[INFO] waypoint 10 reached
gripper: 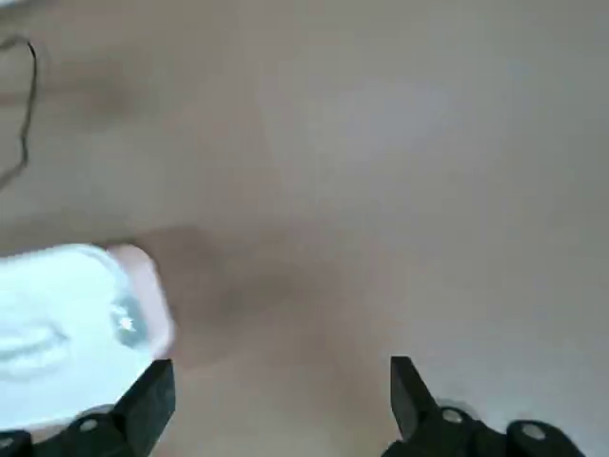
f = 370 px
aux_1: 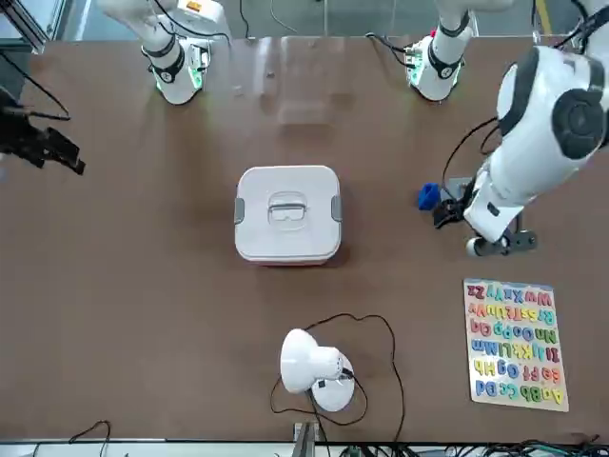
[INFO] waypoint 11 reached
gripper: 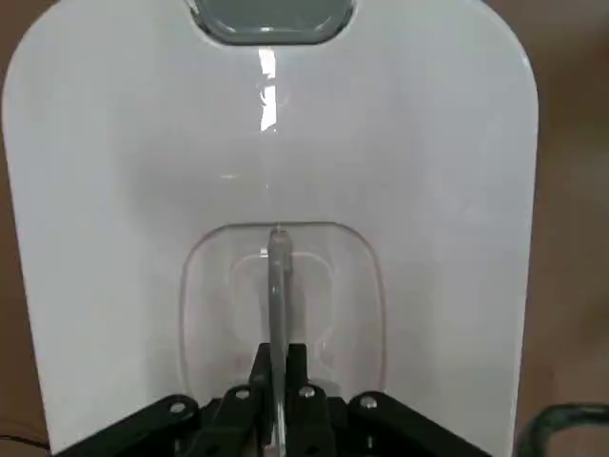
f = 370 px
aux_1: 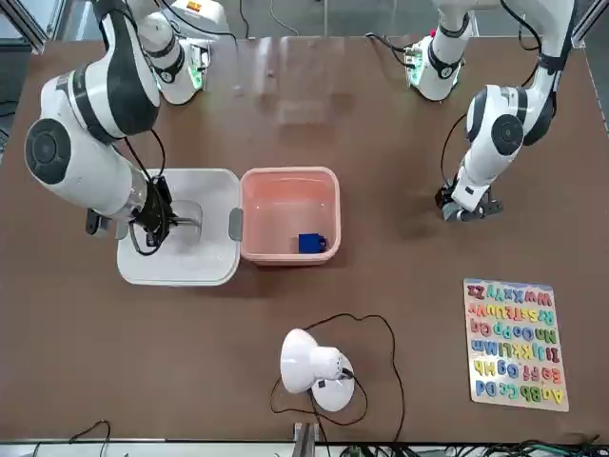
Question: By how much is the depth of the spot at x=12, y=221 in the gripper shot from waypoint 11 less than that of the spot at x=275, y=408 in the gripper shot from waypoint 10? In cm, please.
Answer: 52.7

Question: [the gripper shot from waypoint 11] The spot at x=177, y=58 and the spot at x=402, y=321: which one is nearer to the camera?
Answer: spot at x=177, y=58

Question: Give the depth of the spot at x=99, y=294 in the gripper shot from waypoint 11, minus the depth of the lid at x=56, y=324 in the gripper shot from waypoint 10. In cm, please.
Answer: -33.0

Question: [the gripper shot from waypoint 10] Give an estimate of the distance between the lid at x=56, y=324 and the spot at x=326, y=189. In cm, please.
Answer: 42.8

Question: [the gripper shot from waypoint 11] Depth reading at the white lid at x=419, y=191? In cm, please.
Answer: 16.0

